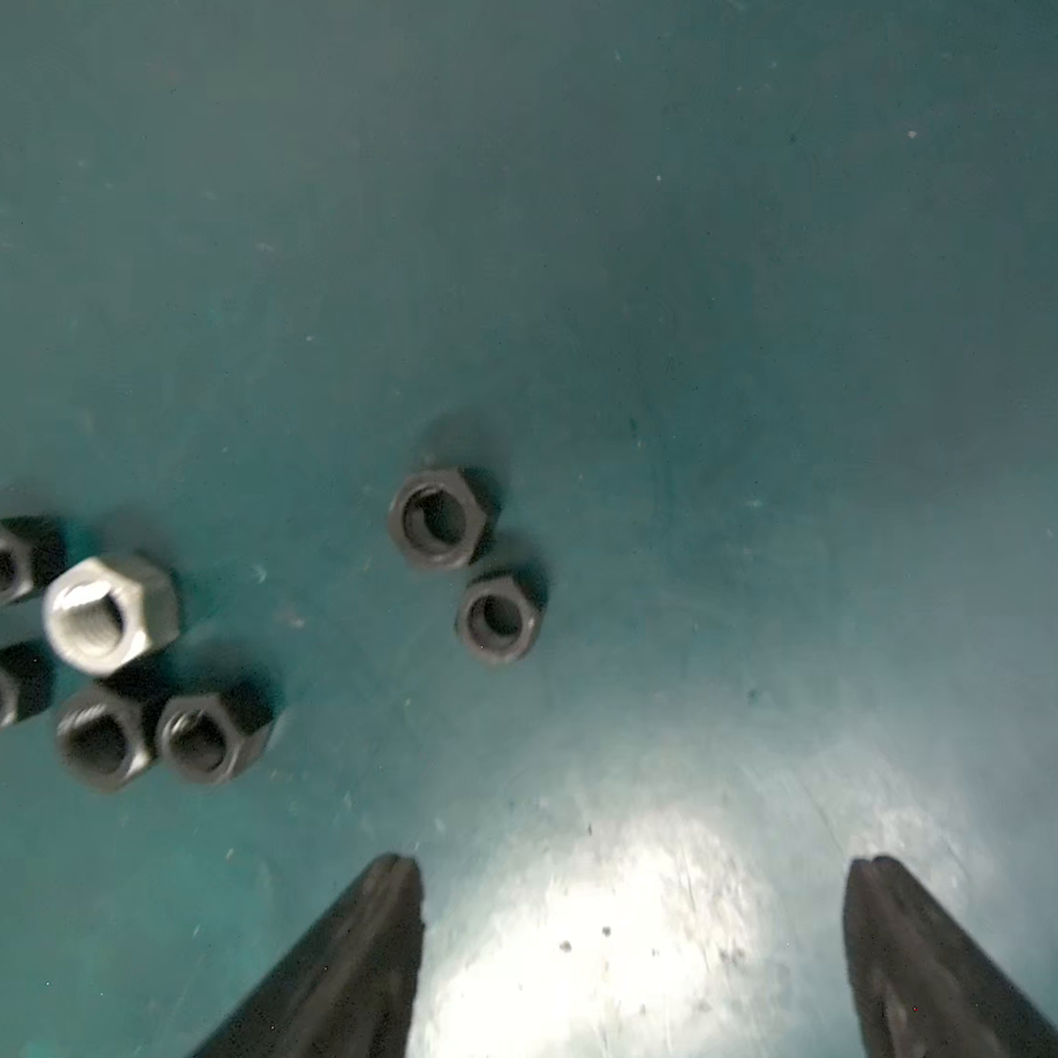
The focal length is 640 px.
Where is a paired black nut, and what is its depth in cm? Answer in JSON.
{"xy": [213, 726], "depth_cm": 16.1}
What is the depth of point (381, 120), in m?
0.144
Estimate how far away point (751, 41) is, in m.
0.136
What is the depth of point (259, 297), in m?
0.151
